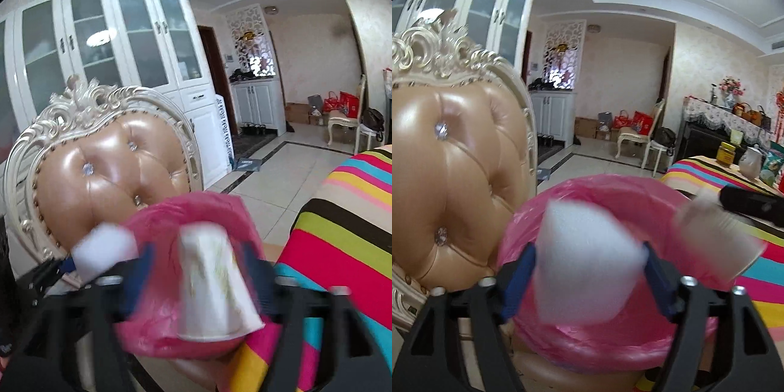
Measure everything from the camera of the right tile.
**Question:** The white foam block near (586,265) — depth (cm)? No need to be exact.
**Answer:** 11 cm

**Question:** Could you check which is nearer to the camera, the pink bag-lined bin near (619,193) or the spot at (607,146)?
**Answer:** the pink bag-lined bin near (619,193)

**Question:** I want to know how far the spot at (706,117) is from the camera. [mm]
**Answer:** 1899 mm

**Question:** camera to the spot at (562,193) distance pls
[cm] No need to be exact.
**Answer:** 23 cm

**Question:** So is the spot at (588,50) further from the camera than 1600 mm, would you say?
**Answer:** yes

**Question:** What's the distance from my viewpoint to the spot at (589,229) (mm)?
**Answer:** 119 mm

